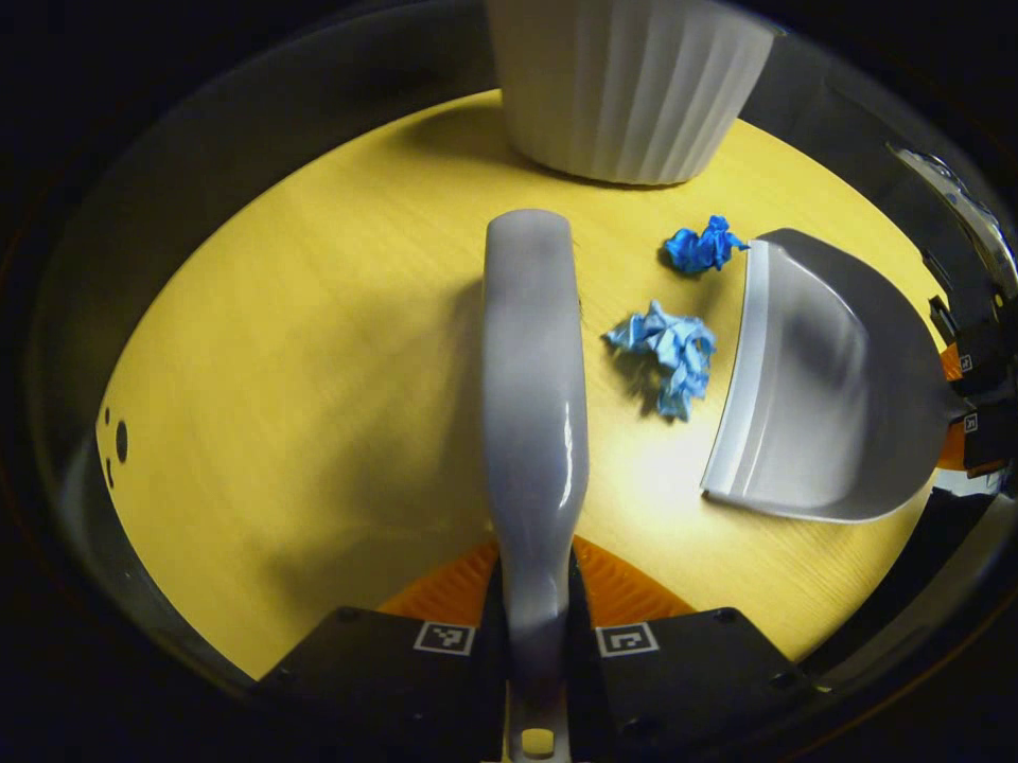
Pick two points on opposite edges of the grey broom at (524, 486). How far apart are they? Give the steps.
Real size: about 3.3 cm
Opposite edges: (487, 488), (586, 485)
Size in the image = sqrt((586 - 487)^2 + (488 - 485)^2) = 99 px
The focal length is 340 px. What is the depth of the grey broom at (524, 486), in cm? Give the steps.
Depth = focal length * real size / size in the image = 340 * 3.3 / 99 = 11.3 cm
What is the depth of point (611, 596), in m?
0.089
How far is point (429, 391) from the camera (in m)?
0.172
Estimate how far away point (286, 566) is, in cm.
13.5
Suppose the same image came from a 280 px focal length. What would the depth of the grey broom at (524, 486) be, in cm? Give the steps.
Depth = focal length * real size / size in the image = 280 * 3.3 / 99 = 9.3 cm
